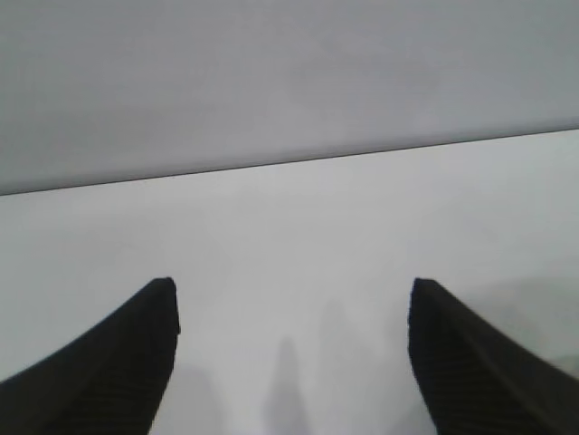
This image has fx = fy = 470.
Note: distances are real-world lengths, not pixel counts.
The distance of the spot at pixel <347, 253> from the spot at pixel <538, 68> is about 188 millimetres.
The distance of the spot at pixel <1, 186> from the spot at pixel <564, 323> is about 374 millimetres.
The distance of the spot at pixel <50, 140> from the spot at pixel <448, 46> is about 250 millimetres.
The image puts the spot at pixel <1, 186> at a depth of 301 millimetres.
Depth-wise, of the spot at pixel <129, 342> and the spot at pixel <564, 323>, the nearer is the spot at pixel <129, 342>.
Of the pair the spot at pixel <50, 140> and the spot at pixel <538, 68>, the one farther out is the spot at pixel <538, 68>.
